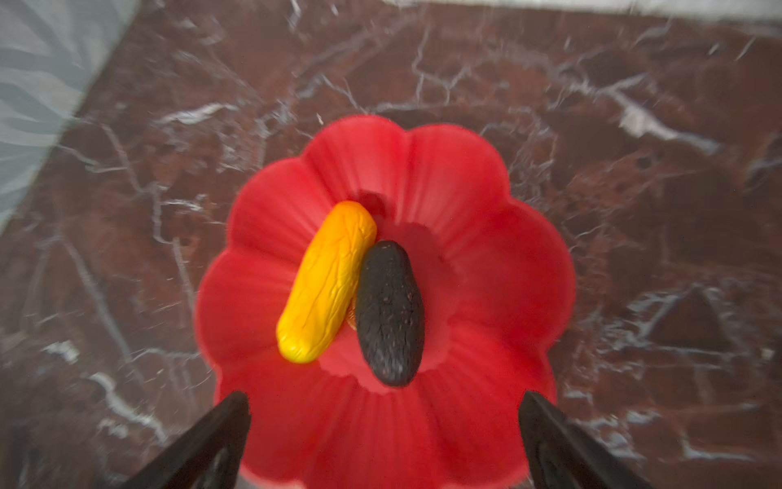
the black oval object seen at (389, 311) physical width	5 centimetres
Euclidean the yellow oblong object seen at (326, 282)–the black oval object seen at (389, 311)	6 centimetres
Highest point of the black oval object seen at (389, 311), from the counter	5 centimetres
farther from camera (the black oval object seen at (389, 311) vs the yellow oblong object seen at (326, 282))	the yellow oblong object
